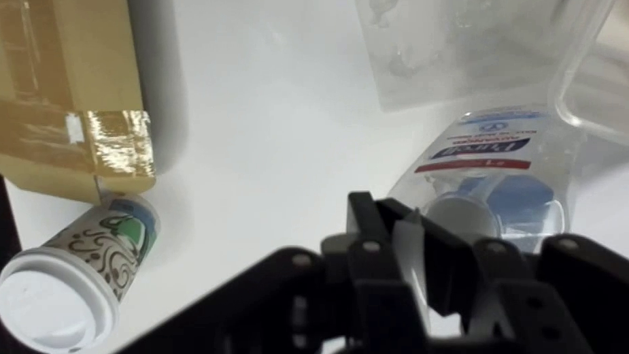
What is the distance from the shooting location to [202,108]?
394 millimetres

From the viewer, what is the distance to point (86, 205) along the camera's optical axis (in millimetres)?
457

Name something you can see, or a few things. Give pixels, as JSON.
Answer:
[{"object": "clear bottle", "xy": [485, 155]}, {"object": "flat clear packet", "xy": [411, 26]}]

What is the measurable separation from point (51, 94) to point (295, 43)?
17.3 cm

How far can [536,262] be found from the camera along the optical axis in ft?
0.409

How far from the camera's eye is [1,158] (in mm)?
373

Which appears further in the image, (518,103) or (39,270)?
(518,103)

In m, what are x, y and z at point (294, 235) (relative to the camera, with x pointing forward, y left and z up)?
(0.443, 0.019, -0.052)

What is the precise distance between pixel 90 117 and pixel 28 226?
216 mm

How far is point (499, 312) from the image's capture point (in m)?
0.098

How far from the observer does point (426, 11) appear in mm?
335

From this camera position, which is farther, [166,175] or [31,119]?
[166,175]

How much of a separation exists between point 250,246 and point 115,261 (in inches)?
5.04

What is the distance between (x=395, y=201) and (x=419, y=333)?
2.85 inches

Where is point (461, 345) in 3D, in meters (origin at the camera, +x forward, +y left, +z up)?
(0.097, -0.028, -0.032)

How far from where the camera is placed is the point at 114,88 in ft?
1.065

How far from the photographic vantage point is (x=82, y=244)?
354 millimetres

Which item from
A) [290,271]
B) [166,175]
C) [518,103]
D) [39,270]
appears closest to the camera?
[290,271]
